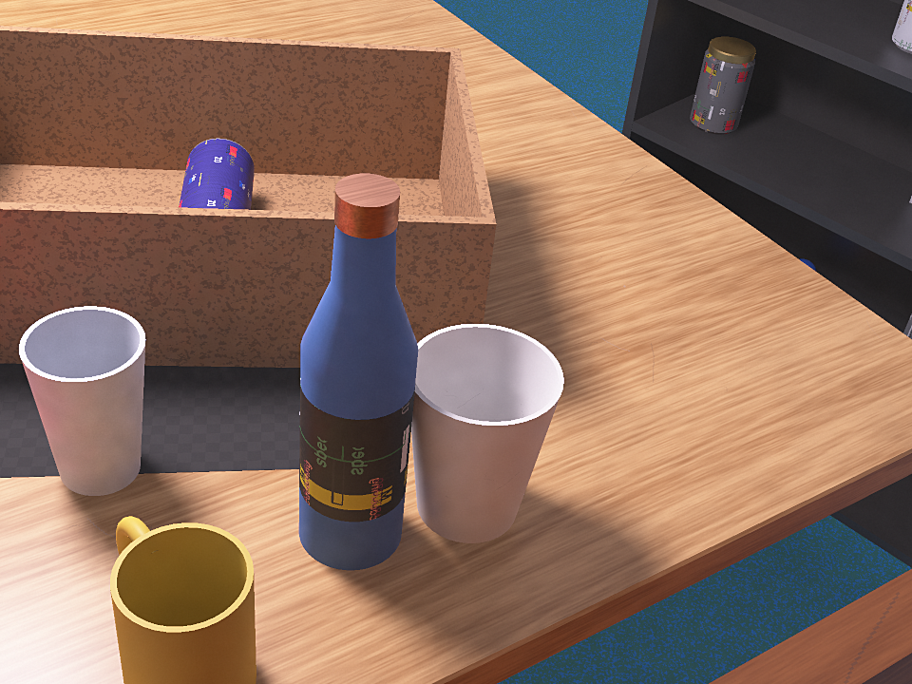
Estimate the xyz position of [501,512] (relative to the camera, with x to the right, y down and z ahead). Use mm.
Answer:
(26, 98, 663)

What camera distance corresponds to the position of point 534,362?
66.3cm

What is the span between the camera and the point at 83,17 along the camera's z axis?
3.912ft

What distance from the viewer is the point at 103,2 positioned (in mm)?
1226

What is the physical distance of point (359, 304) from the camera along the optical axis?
1.818 ft

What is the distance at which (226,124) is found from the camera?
3.101 ft

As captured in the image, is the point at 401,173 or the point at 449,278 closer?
the point at 449,278

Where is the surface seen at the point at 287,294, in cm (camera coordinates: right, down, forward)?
(-10.9, -3.0, 74.8)

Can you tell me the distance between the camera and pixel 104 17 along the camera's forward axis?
1.197 meters

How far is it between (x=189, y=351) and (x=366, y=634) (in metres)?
0.249

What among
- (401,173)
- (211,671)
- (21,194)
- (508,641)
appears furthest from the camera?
(401,173)

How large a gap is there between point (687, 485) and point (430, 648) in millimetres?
210

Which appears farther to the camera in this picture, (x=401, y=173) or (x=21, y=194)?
(x=401, y=173)

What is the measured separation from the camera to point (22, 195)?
916mm

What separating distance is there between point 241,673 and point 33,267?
30.6 cm

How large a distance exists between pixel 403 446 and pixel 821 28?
1337mm

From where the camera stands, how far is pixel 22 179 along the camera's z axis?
93.5 centimetres
